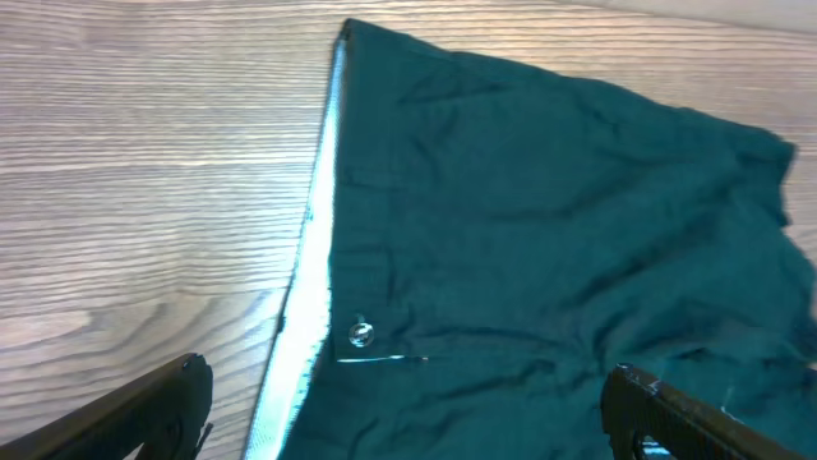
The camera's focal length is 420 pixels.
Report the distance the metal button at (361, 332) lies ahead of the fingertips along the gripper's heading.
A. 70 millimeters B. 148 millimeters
B
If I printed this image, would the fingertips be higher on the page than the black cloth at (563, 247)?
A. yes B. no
B
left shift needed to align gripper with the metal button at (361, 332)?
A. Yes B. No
A
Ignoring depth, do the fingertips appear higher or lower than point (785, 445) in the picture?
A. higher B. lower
A
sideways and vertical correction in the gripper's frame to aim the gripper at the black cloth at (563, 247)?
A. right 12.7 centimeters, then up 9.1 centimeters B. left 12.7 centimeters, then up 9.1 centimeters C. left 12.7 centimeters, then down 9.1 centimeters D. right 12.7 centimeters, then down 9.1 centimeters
D
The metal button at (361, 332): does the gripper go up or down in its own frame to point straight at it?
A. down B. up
A
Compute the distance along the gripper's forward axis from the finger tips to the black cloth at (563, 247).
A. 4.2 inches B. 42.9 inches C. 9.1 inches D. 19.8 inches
C
